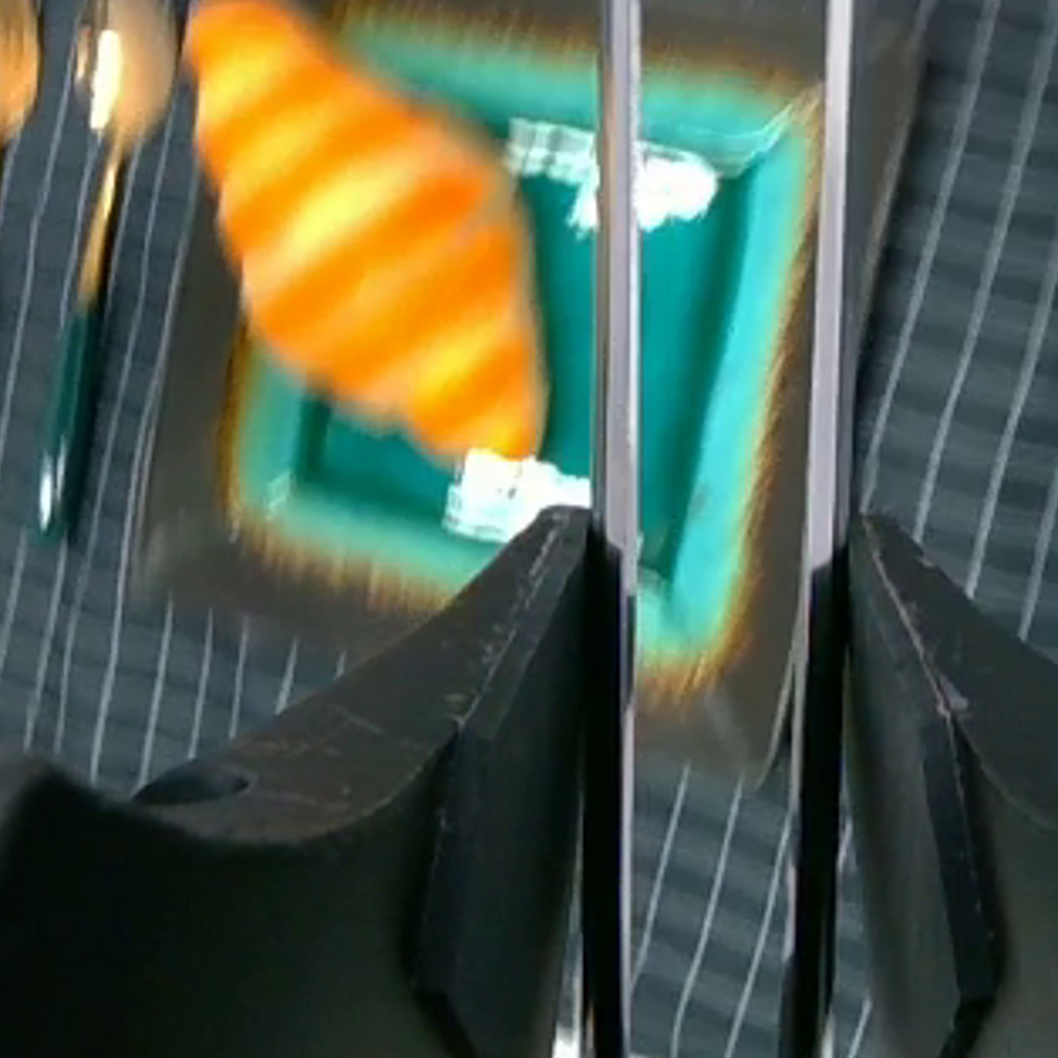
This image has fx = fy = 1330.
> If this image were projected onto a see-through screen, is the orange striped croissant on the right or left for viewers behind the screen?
right
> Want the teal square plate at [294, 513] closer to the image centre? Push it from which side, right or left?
left
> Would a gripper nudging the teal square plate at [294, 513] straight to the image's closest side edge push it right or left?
left
